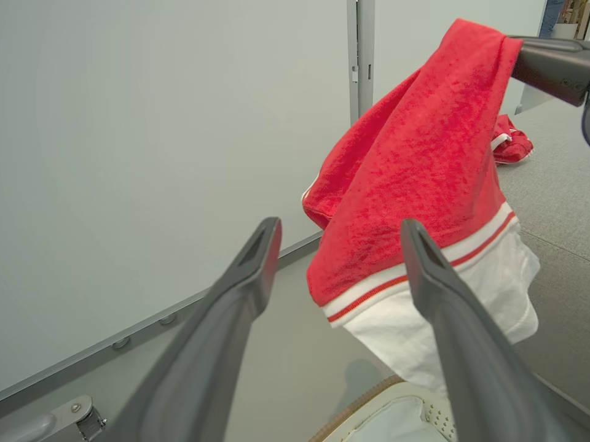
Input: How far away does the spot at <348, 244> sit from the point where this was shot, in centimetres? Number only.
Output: 19.0
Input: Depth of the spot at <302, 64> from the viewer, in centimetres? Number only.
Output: 63.6
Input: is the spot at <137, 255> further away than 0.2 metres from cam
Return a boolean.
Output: true
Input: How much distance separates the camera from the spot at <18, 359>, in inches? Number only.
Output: 22.0
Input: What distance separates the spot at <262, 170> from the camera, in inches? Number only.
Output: 27.1
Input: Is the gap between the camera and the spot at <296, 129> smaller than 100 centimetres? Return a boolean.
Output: true
